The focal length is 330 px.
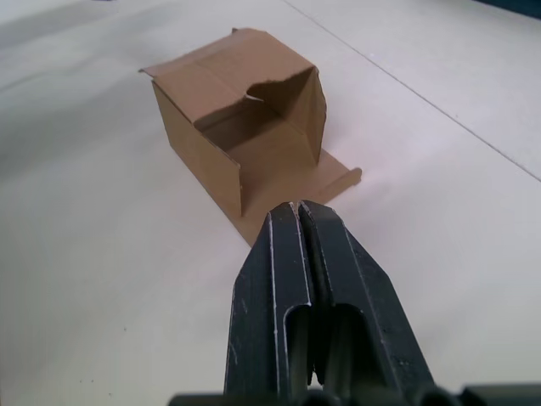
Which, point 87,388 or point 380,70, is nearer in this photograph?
point 87,388

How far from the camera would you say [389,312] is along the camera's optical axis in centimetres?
6.1

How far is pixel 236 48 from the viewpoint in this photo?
0.880ft

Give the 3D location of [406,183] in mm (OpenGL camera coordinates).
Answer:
(110, 16, -270)

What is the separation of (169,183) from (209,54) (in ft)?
0.36

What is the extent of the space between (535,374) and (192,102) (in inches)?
10.48

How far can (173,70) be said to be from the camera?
0.25m

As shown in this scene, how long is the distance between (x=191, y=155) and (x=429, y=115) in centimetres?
23.2

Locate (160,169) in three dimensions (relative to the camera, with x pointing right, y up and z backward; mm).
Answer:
(-93, 29, -282)

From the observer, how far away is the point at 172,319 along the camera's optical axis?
206 millimetres

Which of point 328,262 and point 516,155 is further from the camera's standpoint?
point 516,155

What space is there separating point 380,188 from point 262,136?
0.359 feet

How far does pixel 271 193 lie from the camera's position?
0.26m

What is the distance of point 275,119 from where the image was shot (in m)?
0.31

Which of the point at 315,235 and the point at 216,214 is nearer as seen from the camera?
the point at 315,235

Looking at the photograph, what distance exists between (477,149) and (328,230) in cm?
28.6

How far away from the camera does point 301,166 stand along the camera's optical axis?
0.27 m

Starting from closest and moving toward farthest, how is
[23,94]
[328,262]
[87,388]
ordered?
1. [328,262]
2. [87,388]
3. [23,94]

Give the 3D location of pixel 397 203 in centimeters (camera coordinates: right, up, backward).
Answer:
(9.9, 0.0, -25.7)

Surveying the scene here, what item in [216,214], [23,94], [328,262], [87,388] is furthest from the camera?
[23,94]

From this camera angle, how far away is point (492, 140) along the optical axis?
300mm

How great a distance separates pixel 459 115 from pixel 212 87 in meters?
0.24

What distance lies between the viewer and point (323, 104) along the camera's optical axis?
0.838 feet
